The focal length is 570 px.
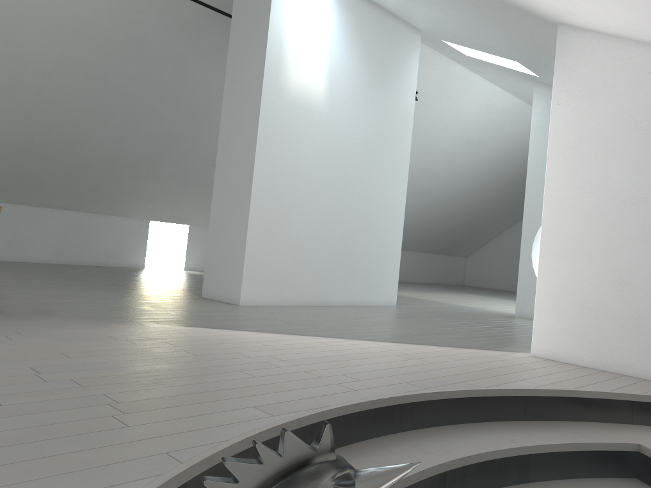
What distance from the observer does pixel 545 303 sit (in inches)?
170

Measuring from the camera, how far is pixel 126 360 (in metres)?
2.84

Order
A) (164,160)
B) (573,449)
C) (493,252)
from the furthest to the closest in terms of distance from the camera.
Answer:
(493,252) → (164,160) → (573,449)

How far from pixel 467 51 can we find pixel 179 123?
4.49 meters

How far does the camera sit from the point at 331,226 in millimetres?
6769

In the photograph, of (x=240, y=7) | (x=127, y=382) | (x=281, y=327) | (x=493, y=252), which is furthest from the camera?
(x=493, y=252)

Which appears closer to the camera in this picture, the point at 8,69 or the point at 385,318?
the point at 385,318

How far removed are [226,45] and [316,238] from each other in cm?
314

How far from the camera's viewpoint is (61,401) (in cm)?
208

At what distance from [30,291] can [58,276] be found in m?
1.93

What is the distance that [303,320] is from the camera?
518 cm

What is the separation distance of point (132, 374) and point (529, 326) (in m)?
5.28

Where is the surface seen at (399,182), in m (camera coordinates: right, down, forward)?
(1.01, -0.83, 7.67)

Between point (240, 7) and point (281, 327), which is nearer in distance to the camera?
point (281, 327)

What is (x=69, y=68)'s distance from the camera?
7140mm

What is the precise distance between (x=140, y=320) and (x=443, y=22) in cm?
470

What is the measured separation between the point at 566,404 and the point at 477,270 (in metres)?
15.6

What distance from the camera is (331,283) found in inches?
269

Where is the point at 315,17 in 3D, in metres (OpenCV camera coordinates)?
(-0.11, -2.58, 6.38)

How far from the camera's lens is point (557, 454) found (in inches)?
109

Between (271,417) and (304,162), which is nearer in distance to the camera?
(271,417)

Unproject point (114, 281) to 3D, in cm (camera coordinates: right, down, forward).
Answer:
(-270, 48, 730)

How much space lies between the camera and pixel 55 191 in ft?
29.6
